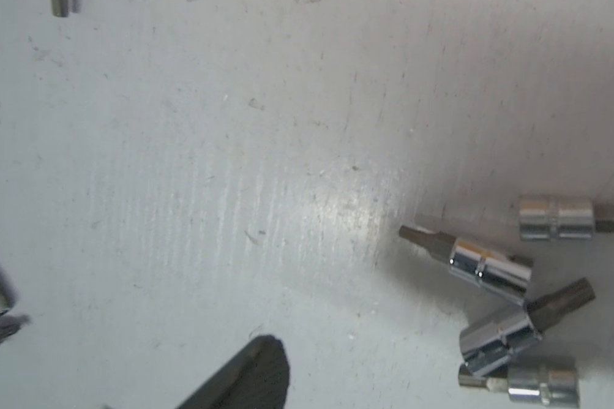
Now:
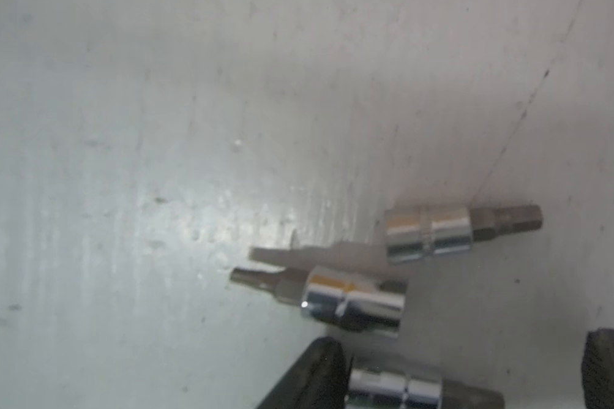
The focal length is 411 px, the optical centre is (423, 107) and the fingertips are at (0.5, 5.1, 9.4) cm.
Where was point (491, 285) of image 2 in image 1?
[610, 275]
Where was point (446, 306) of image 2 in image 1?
[567, 285]
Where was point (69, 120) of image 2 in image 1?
[305, 106]
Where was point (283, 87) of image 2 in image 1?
[446, 90]
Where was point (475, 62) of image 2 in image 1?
[606, 73]
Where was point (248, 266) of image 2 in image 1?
[411, 226]
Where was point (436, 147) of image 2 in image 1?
[566, 145]
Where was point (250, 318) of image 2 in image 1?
[409, 267]
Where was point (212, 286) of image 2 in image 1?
[384, 238]
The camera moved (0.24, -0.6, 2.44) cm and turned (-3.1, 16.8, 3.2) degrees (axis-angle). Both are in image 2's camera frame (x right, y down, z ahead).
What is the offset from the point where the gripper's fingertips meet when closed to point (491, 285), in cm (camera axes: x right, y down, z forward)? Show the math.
In image 1: (610, 275)
Lens distortion: small
Corrected for the turn = (610, 275) rotated by (3.1, -16.8, -3.2) degrees = (484, 230)
Parallax in y = 230 - 285 = -55 px
Pixels from centre = 230 - 107 = 123 px
Depth = (focal length * move down - pixels from centre * move ahead) / parallax = (411 * (-0.6) - 123 * 2.44) / (-55) = (-246.6 - 300.12) / (-55) = -546.72 / (-55) = 9.9 cm
Right of the camera ~ 1.6 cm
Down from the camera ~ 4.0 cm
From the fingertips = (right, down, depth) - fingertips = (1.6, 4.0, 9.9) - (0.5, 5.1, 9.4) = (1.1, -1.1, 0.5) cm
Between the fingers? maybe
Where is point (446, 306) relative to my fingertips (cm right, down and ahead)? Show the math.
In image 1: (567, 285)
Lens distortion: small
Corrected for the turn = (567, 285) rotated by (3.1, -16.8, -3.2) degrees = (448, 245)
Parallax in y = 245 - 306 = -61 px
Pixels from centre = 245 - 107 = 138 px
Depth = (focal length * move down - pixels from centre * move ahead) / parallax = (411 * (-0.6) - 138 * 2.44) / (-61) = (-246.6 - 336.72) / (-61) = -583.32 / (-61) = 9.6 cm
Right of the camera ~ 0.5 cm
Down from the camera ~ 4.3 cm
From the fingertips = (right, down, depth) - fingertips = (0.5, 4.3, 9.6) - (0.5, 5.1, 9.4) = (0.0, -0.8, 0.2) cm
Between the fingers? yes
